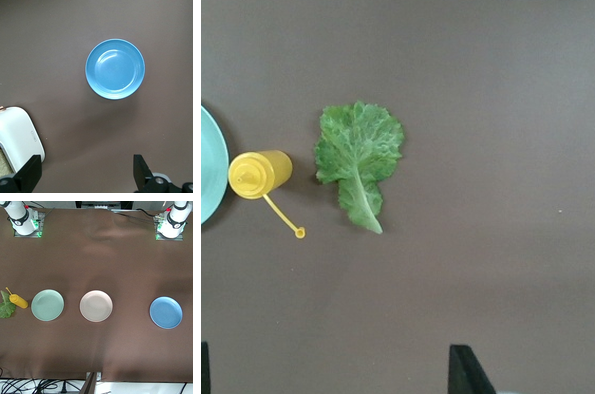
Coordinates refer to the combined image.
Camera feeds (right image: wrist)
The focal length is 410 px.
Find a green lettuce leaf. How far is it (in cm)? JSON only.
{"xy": [359, 155], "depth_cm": 52.7}
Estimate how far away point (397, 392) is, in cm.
60.6
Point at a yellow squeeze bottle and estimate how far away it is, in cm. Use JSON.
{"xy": [261, 174], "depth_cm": 40.3}
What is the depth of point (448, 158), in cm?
54.7
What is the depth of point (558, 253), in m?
0.566
